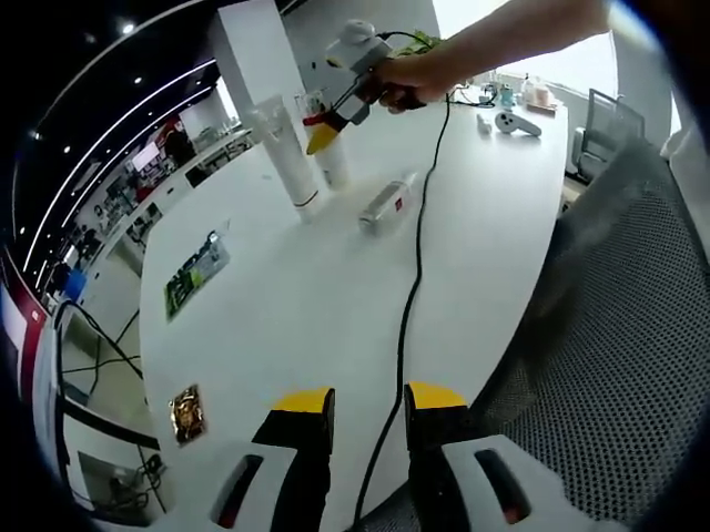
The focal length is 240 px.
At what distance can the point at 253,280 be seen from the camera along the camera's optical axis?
281 millimetres

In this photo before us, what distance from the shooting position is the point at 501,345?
0.543 ft

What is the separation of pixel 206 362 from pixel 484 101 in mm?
1218

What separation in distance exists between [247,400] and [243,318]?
9.9 cm

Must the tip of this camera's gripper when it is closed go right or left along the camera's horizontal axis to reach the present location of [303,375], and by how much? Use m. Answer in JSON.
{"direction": "left", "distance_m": 0.053}

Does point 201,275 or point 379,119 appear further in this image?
point 379,119

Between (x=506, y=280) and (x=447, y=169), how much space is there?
0.244 metres

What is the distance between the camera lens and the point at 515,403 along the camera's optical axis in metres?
0.134

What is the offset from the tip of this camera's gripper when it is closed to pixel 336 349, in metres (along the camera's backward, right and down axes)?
(-0.075, -0.023, 0.010)

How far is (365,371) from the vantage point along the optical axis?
18.1 centimetres

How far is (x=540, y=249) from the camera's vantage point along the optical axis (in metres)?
0.211

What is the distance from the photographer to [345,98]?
8.54 inches

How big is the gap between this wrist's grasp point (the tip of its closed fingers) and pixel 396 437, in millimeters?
71

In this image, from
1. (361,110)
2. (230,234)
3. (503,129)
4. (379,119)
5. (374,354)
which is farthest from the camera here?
(379,119)

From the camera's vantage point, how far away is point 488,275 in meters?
0.209

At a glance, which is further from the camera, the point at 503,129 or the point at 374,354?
the point at 503,129

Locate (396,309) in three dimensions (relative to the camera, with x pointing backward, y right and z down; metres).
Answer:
(-0.211, 0.028, 0.026)

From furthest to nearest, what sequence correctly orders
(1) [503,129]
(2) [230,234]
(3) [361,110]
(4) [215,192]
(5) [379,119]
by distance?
(5) [379,119], (4) [215,192], (1) [503,129], (2) [230,234], (3) [361,110]

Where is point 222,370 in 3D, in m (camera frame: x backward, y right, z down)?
(-0.207, -0.156, 0.098)

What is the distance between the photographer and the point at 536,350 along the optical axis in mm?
153

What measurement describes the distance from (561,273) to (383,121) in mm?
694

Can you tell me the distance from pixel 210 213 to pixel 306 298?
1.508ft

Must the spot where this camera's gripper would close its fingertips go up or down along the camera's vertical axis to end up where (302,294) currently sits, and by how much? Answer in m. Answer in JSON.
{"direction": "up", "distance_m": 0.036}

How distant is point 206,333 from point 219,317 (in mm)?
27

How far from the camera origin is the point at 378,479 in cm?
12.4

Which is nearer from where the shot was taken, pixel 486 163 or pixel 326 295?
pixel 326 295

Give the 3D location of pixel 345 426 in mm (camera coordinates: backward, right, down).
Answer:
(-156, -16, 112)
